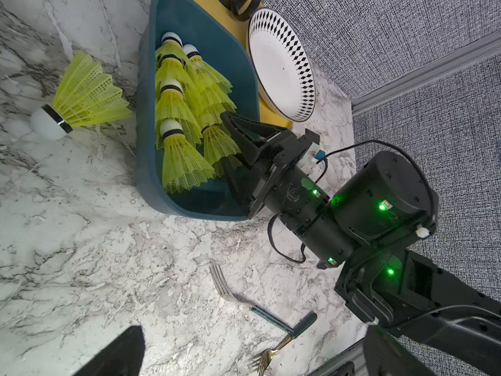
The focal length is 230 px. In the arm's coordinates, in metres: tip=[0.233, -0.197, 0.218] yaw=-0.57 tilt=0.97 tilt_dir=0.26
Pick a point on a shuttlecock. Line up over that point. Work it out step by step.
Shuttlecock: pixel (187, 170)
Going straight down, the gripper lands at: (111, 286)
Gap right in the picture ~ 0.049 m
Gap up in the picture ~ 0.118 m
Picture right, in the arm's axes = (cos(yaw), sin(yaw)) = (cos(-0.57), sin(-0.57)) = (0.842, -0.540)
Picture up, in the arm's axes = (-sin(yaw), cos(yaw)) = (0.540, 0.842)
Move = gap right * picture right + gap up * picture up = 0.049 * (0.842, -0.540) + 0.118 * (0.540, 0.842) = (0.105, 0.073) m
Target = tip + move = (0.233, -0.197) + (0.105, 0.073) = (0.338, -0.124) m
Length of the move = sqrt(0.105**2 + 0.073**2) = 0.128 m
Lined up before moving (within 0.02 m)? 0.128 >= 0.02, so no
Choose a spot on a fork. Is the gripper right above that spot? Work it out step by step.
Fork: pixel (214, 268)
Going straight down, the gripper lands at: (111, 286)
Gap right in the picture ~ 0.123 m
Gap up in the picture ~ 0.012 m
Picture right, in the arm's axes = (cos(yaw), sin(yaw)) = (cos(-0.57), sin(-0.57)) = (0.842, -0.540)
Picture up, in the arm's axes = (-sin(yaw), cos(yaw)) = (0.540, 0.842)
Move = gap right * picture right + gap up * picture up = 0.123 * (0.842, -0.540) + 0.012 * (0.540, 0.842) = (0.110, -0.056) m
Target = tip + move = (0.233, -0.197) + (0.110, -0.056) = (0.343, -0.253) m
Length of the move = sqrt(0.110**2 + (-0.056)**2) = 0.123 m
Lined up (within 0.02 m)? 0.123 >= 0.02, so no
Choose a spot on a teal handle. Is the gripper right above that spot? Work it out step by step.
Teal handle: pixel (309, 319)
Going straight down, the gripper lands at: (111, 286)
Gap right in the picture ~ 0.357 m
Gap up in the picture ~ -0.090 m
Picture right, in the arm's axes = (cos(yaw), sin(yaw)) = (cos(-0.57), sin(-0.57)) = (0.842, -0.540)
Picture up, in the arm's axes = (-sin(yaw), cos(yaw)) = (0.540, 0.842)
Move = gap right * picture right + gap up * picture up = 0.357 * (0.842, -0.540) + (-0.090) * (0.540, 0.842) = (0.252, -0.269) m
Target = tip + move = (0.233, -0.197) + (0.252, -0.269) = (0.485, -0.466) m
Length of the move = sqrt(0.252**2 + (-0.269)**2) = 0.369 m
Lined up (within 0.02 m)? 0.369 >= 0.02, so no
